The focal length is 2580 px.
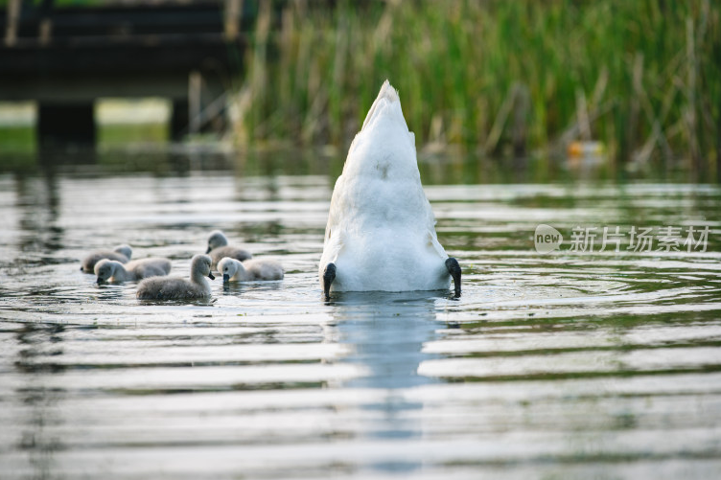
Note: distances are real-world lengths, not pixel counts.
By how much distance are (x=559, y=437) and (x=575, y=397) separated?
939mm

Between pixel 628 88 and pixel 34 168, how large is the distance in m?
11.2

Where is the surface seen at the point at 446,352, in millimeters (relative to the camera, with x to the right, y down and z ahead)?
(320, 418, 9617)

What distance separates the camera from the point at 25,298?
12.9 meters

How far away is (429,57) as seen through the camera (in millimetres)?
35717

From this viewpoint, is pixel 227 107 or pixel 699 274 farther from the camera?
pixel 227 107

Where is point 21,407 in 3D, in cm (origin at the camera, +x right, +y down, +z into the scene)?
(-107, 53, 818)

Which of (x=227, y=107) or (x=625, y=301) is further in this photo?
(x=227, y=107)

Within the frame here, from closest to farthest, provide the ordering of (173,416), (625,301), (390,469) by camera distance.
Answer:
(390,469)
(173,416)
(625,301)

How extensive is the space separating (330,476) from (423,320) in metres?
4.63

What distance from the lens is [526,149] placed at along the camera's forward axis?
3590cm

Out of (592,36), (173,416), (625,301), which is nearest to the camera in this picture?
(173,416)

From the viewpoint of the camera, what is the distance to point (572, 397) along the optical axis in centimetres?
816

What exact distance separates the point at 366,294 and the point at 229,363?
129 inches

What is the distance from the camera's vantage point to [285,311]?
39.2 ft

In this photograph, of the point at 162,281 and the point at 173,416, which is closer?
the point at 173,416

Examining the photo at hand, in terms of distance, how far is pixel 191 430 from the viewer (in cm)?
748

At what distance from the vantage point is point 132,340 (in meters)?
10.5

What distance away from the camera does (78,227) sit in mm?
20831

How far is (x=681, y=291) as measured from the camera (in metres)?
12.7

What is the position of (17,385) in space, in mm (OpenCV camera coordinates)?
(-1175, 500, 8853)

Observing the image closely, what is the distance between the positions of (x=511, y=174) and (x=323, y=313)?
18.1 metres

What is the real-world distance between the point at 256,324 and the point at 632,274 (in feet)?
11.4
